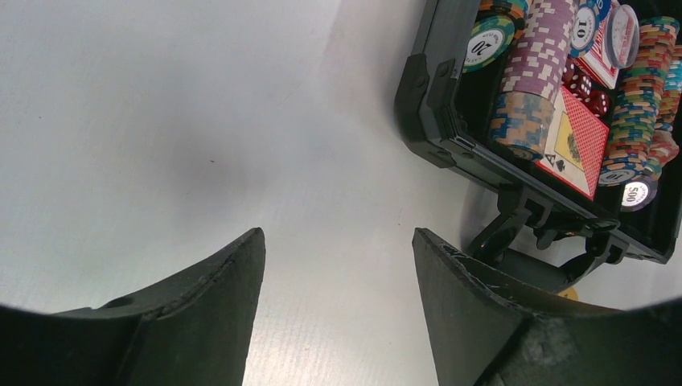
### How far is the red card box at 583,145 from me, looking through this camera? Use meters.
0.268 m.

### Is the spot at 192,184 nearer to the camera than the chips at 539,56, or the other way round?
The spot at 192,184.

### Which is further off, the spot at 133,138 or the spot at 429,44?
The spot at 429,44.

### Find the distance between the spot at 276,88 and the camera. Use meters.
0.170 m.

